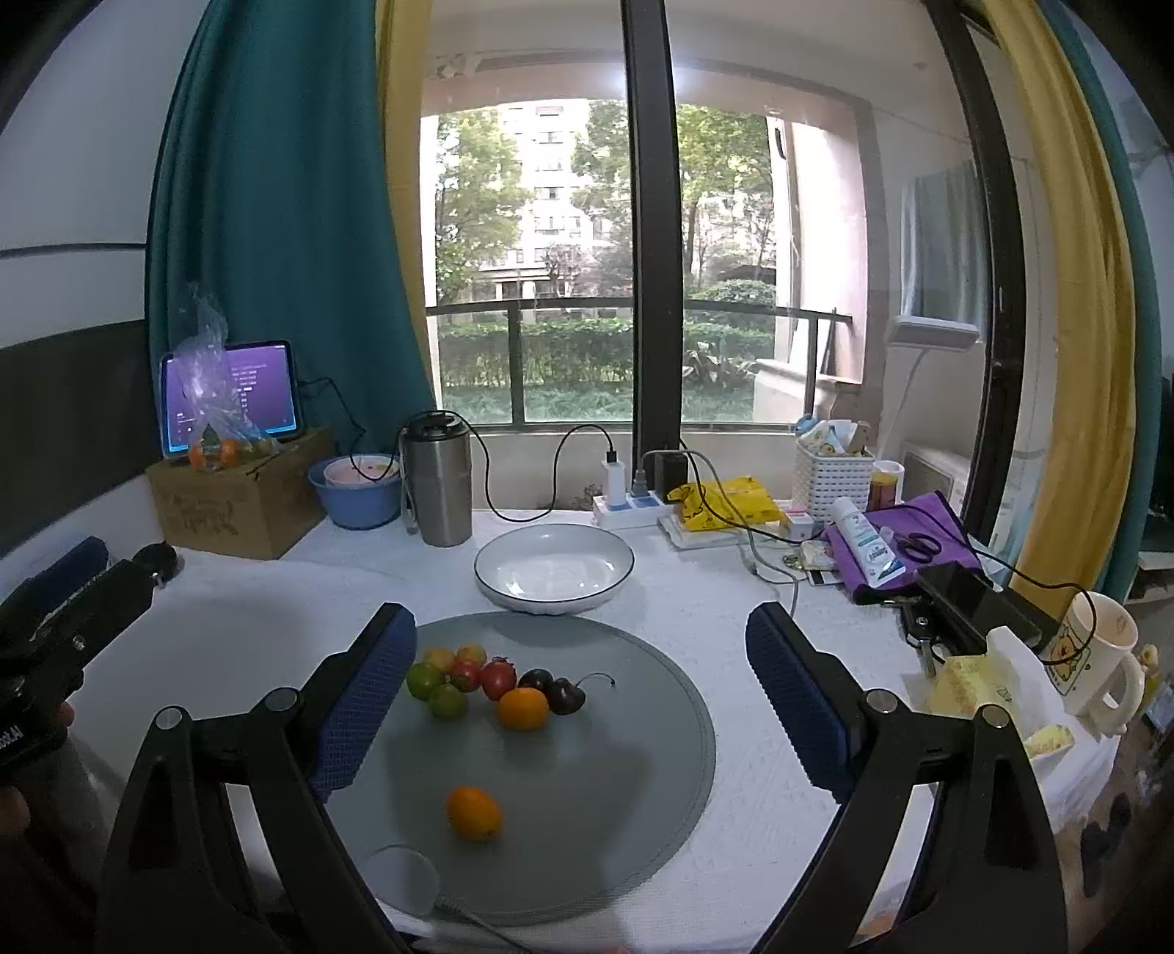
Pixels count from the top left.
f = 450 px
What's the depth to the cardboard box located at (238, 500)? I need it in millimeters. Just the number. 471
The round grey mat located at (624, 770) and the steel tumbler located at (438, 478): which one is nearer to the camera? round grey mat
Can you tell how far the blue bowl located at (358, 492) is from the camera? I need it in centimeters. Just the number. 56.7
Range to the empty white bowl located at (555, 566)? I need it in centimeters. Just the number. 52.7
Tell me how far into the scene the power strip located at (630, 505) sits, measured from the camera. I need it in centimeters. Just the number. 64.2
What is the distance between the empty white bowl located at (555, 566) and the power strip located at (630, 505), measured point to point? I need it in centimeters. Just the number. 16.6
